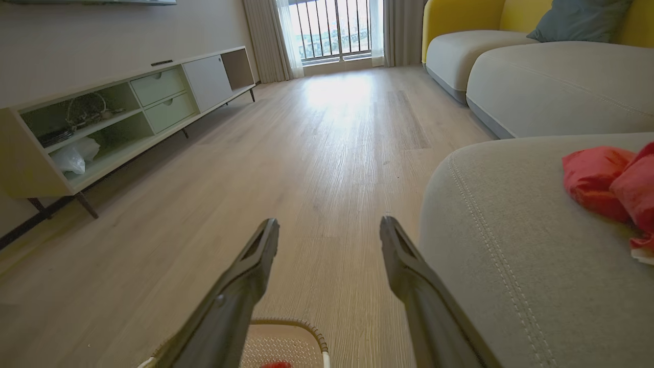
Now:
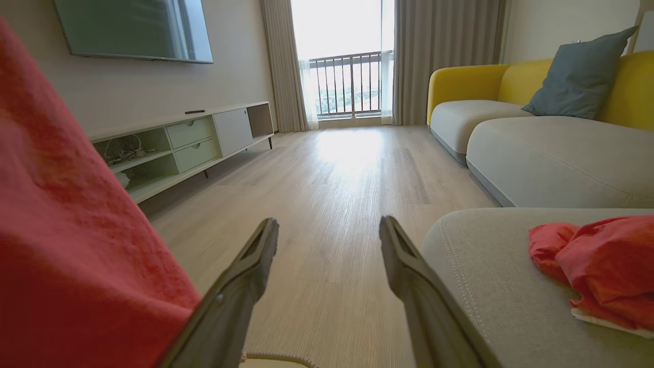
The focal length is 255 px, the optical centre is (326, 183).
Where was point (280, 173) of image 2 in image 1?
[266, 126]
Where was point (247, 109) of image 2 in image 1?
[221, 56]
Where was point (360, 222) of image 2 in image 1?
[355, 172]
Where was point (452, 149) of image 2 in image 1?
[451, 87]
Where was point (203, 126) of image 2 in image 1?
[173, 78]
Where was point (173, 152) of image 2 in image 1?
[144, 110]
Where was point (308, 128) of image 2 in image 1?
[293, 76]
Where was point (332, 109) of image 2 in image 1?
[317, 53]
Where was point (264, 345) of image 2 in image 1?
[261, 308]
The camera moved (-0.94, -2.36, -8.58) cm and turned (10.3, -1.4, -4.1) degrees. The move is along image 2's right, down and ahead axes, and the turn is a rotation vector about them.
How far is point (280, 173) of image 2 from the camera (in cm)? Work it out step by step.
Match in image 1: (266, 126)
Lens distortion: small
With the camera's turn undone = (266, 126) rotated by (-10.3, 1.4, 4.1) degrees = (276, 169)
Parallax in x = 276 − 280 = -4 px, too small to triangulate
Estimated depth ≈ 192.9 cm
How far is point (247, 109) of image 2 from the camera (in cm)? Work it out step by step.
Match in image 1: (221, 56)
Lens distortion: small
With the camera's turn undone = (221, 56) rotated by (-10.3, 1.4, 4.1) degrees = (242, 104)
Parallax in x = 242 − 247 = -5 px, too small to triangulate
Estimated depth ≈ 217.9 cm
